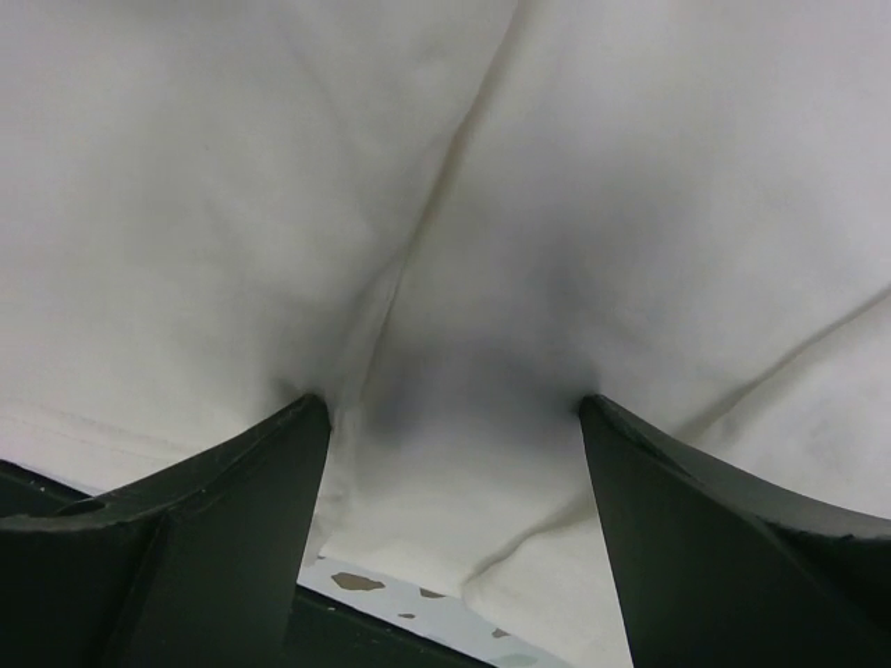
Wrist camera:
**Question:** How much does the wrist need to advance for the fingertips to be even with the cloth near (450, 216)?
**Answer:** Approximately 1.5 cm

**Question:** am I lined up on the cloth near (450, 216) to within 2.5 cm
Answer yes or no.
**Answer:** No

